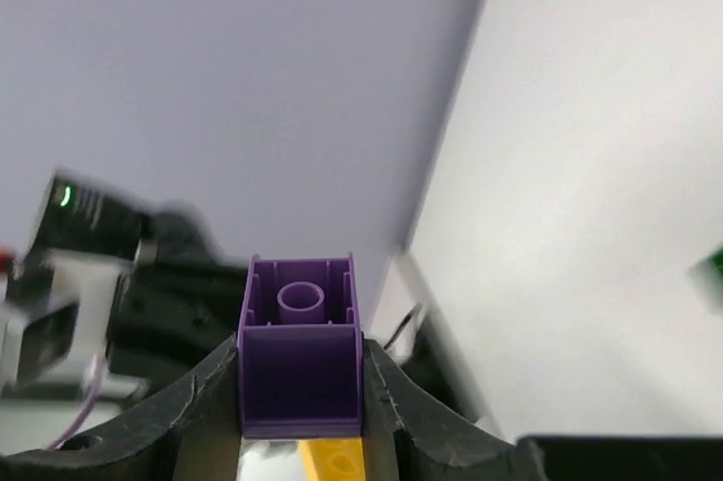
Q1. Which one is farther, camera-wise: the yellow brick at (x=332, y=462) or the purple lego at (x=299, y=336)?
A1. The yellow brick.

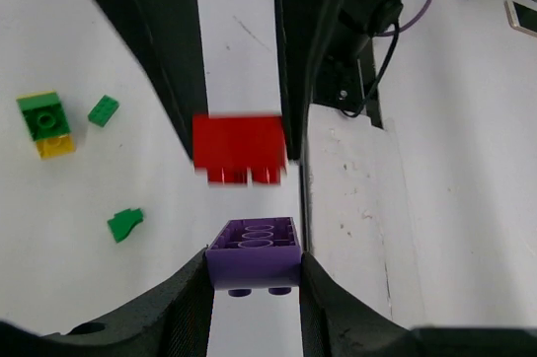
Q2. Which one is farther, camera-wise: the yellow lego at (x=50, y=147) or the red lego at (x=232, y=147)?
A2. The yellow lego.

